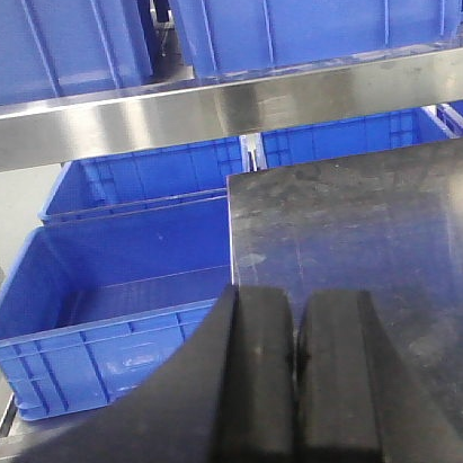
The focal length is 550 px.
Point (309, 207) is 0cm above the table.
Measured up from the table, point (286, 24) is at 14cm.
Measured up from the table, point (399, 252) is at 0cm.
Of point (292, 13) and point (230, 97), point (292, 13) is higher.
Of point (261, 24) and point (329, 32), point (261, 24) is higher.
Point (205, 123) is 6cm above the table.
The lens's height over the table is 29cm.
